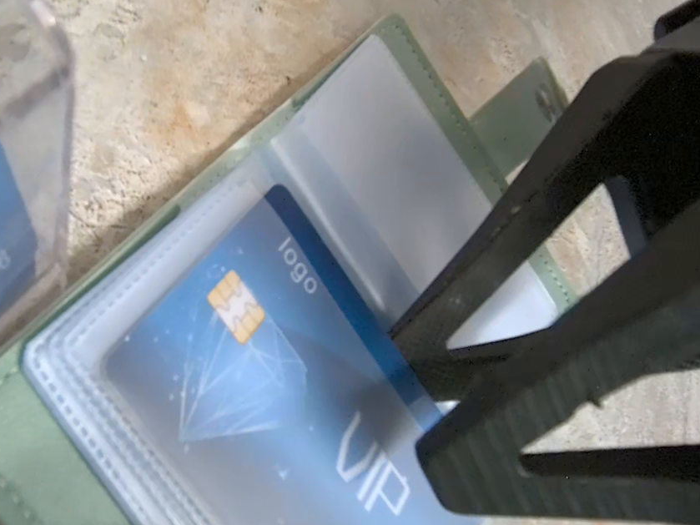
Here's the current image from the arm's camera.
### Quick one: depth of point (269,90)? [mm] A rough figure will do. Format: JSON
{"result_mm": 139}

### Find the depth of the spot at (251,438). [mm] A rough figure will do. Format: JSON
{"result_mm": 99}

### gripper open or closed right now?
The gripper is open, with a gap between its two black fingers.

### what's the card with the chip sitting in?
It's in a clear plastic sleeve of the green card holder.

### does point (73,490) sit closer to the lens than point (268,76) does
Format: JSON
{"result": true}

### Is point (224,510) located more distant from the camera compared to point (365,206)? Format: JSON
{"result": false}

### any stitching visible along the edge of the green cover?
Yes, along its edges.

